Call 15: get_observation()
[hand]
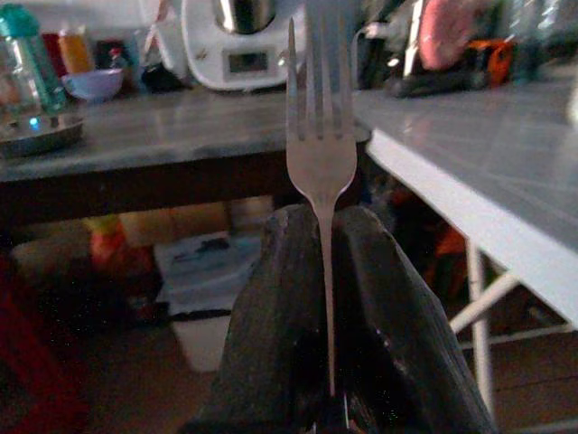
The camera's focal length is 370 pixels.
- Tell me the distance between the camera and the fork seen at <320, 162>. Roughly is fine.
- Around 11 centimeters.
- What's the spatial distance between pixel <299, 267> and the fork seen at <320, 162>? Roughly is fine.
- Around 5 centimeters.
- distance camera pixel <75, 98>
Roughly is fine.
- Around 89 centimeters.
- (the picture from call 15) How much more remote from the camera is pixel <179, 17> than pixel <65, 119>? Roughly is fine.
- Around 43 centimeters.
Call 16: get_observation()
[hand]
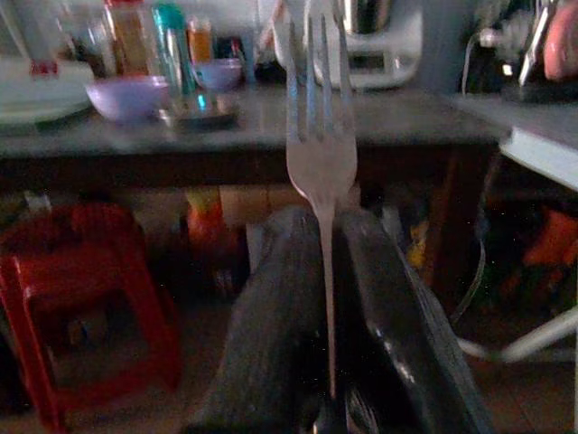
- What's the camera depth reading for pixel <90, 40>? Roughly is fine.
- Around 105 centimeters.
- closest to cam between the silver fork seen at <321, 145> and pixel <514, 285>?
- The silver fork seen at <321, 145>.
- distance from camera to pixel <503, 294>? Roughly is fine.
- Around 106 centimeters.
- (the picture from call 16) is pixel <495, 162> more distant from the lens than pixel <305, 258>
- Yes.
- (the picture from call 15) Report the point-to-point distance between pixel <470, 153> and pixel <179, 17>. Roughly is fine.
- Around 93 centimeters.
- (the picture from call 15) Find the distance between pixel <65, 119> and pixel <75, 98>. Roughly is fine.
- Around 38 centimeters.
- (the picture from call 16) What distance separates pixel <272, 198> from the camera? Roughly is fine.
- Around 110 centimeters.
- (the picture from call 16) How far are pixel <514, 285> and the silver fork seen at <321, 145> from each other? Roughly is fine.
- Around 114 centimeters.
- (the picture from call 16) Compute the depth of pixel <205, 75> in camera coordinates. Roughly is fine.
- Around 96 centimeters.
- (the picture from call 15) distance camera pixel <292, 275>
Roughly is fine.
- Around 7 centimeters.
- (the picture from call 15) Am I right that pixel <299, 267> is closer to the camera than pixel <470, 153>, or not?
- Yes.
